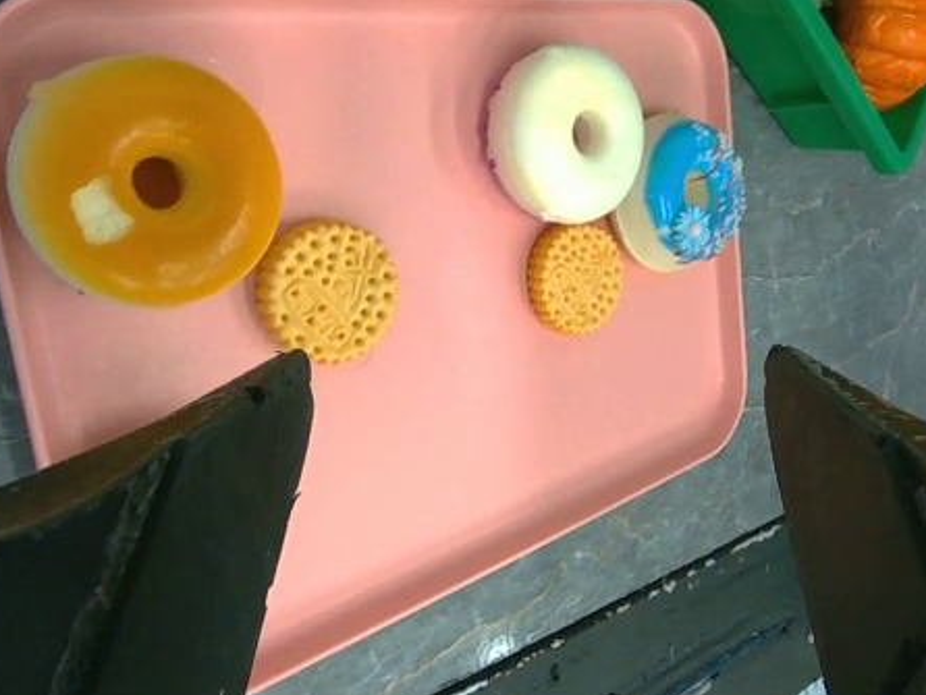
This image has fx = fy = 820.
Which side should I shove the orange iced donut at column 144, row 167 from, left or right, so it slides out of the frame across the more distant side edge?
A) right
B) left
=> B)
Suppose a hand passes sideways just in front of the lens, blocking the orange iced donut at column 144, row 167 earlier than the white donut at column 563, row 117. From which side, right or left, did it enter?
A) left
B) right
=> A)
